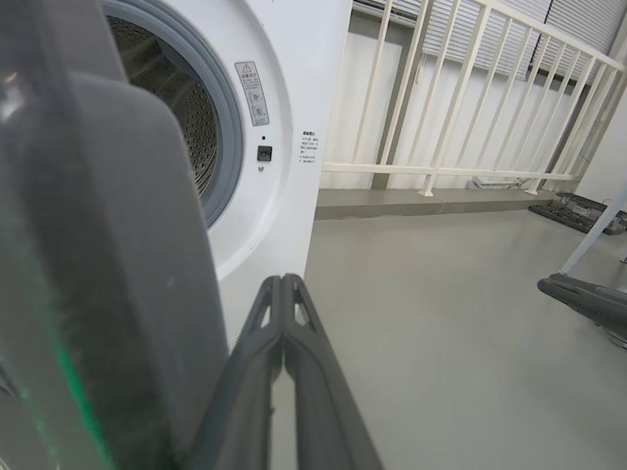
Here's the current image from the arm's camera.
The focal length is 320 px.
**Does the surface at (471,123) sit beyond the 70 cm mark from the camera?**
Yes.

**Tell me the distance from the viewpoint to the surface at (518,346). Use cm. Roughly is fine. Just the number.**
88

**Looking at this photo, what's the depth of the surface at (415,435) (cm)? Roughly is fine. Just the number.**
60

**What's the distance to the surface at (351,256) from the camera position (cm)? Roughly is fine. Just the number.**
119

